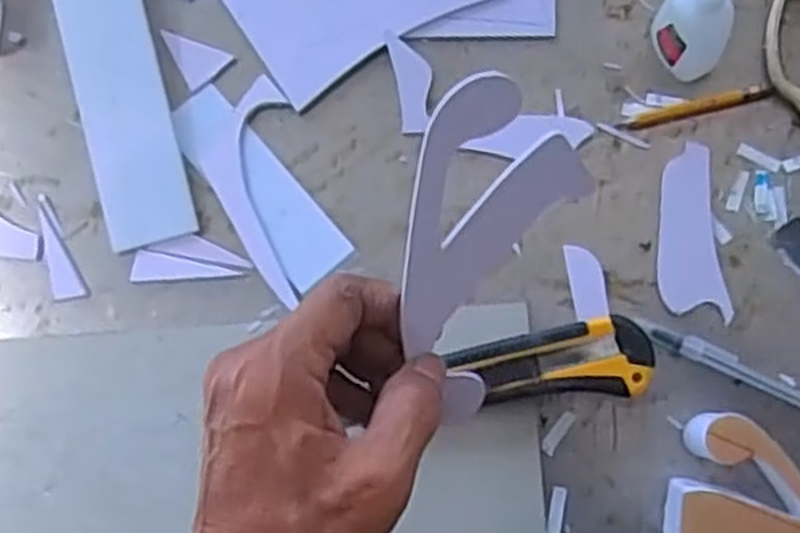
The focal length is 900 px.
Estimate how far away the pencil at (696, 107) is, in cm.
51.2
